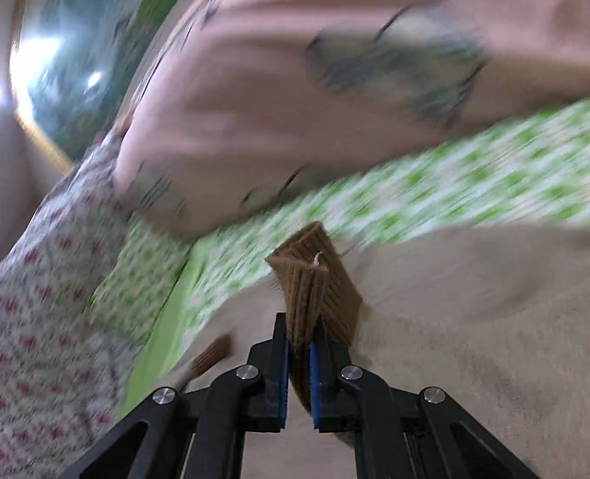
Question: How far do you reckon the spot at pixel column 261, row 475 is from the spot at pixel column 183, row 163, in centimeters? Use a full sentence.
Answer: The distance from the spot at pixel column 261, row 475 to the spot at pixel column 183, row 163 is 52.5 centimetres.

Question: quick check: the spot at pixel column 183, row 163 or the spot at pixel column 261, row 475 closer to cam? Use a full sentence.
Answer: Between the spot at pixel column 183, row 163 and the spot at pixel column 261, row 475, the one more in the foreground is the spot at pixel column 261, row 475.

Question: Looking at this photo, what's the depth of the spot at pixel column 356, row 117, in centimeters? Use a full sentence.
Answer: The camera's distance to the spot at pixel column 356, row 117 comes out to 33.7 centimetres.

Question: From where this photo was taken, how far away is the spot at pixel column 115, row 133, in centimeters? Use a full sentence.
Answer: From the viewpoint of this photo, the spot at pixel column 115, row 133 is 74.2 centimetres away.

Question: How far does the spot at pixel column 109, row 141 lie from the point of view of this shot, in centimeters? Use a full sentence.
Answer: In this image, the depth of the spot at pixel column 109, row 141 is roughly 74.7 centimetres.

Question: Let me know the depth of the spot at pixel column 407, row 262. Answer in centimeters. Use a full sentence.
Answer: The depth at the spot at pixel column 407, row 262 is 26.4 centimetres.

